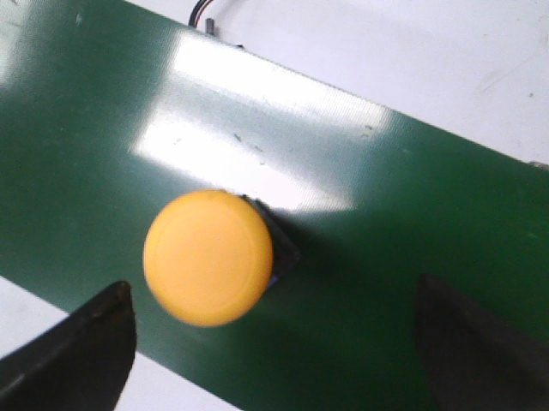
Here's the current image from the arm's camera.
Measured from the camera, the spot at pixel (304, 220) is 19.3 centimetres away.
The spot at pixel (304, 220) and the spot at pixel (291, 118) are 4.8 centimetres apart.
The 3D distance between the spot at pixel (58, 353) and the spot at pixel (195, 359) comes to 12.5 centimetres.
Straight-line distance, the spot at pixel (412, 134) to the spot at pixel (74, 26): 17.5 centimetres.
